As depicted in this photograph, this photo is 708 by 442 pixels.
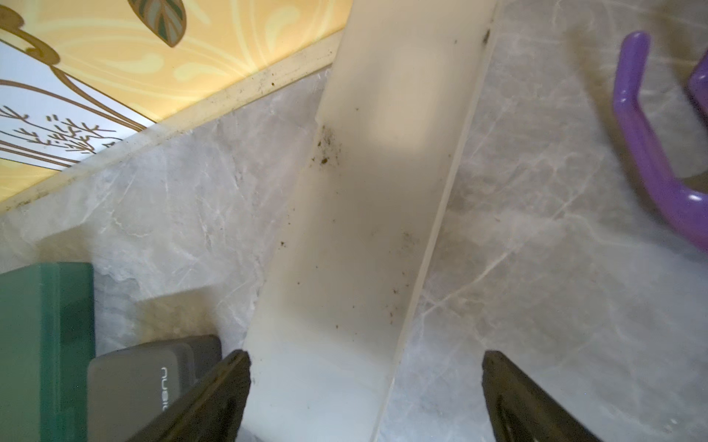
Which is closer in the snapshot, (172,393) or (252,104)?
(172,393)

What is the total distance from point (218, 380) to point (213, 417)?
0.034ft

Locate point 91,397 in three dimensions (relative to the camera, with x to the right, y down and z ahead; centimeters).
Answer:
(-14.8, 9.2, 13.9)

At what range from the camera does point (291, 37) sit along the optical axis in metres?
0.17

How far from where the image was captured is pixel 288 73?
0.17 m

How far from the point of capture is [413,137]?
112 millimetres

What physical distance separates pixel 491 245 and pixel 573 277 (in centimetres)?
3.5

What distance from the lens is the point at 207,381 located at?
0.08 metres

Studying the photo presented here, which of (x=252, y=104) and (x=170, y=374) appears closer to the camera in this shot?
(x=170, y=374)

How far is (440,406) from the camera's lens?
0.12 metres

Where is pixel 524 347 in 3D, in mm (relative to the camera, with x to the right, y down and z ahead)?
(74, 52, 110)

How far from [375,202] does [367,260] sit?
0.03 meters

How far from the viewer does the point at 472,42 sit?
10.9 cm

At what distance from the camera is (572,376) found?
10.5 cm

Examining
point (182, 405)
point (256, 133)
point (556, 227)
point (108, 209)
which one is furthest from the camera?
point (108, 209)

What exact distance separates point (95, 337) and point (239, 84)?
7.84 inches

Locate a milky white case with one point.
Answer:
[363, 192]

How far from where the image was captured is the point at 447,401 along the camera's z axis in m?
0.12
